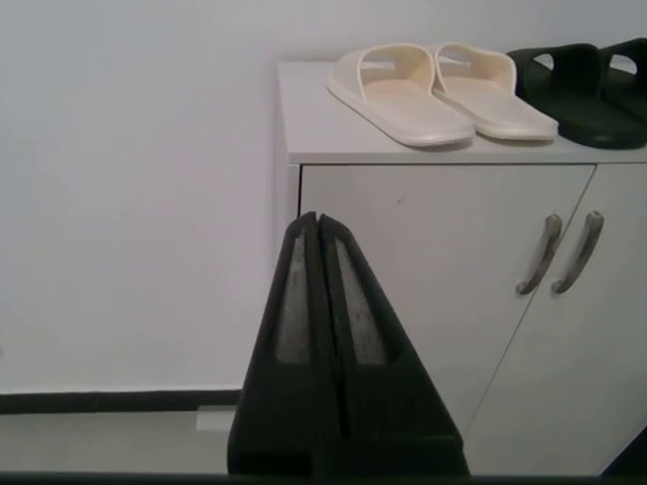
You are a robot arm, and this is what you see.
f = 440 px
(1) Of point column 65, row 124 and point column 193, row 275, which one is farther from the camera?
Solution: Point column 193, row 275.
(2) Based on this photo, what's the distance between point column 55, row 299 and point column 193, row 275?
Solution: 11.0 inches.
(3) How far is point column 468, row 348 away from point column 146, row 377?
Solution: 29.1 inches.
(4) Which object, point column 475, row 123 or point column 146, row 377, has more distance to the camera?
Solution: Point column 146, row 377.
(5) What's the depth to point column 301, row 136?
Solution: 15.5 inches.
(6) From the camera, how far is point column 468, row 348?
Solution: 22.3 inches.
